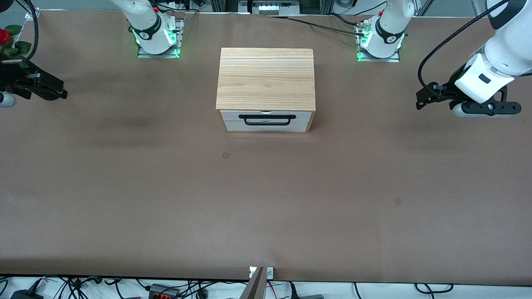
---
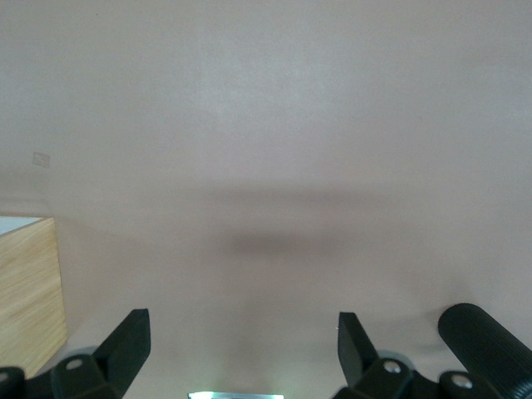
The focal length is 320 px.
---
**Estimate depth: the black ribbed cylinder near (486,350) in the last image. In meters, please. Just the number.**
0.490

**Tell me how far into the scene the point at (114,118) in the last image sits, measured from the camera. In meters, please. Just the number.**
0.542

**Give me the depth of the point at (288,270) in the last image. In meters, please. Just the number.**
0.596

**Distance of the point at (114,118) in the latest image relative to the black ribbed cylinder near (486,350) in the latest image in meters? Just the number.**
0.704

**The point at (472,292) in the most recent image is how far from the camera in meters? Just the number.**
0.600

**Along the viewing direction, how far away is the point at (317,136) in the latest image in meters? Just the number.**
0.543

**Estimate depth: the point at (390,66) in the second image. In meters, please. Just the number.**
0.518

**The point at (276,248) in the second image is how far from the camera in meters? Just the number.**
0.587

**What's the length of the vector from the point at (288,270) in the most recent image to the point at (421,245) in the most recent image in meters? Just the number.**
0.246

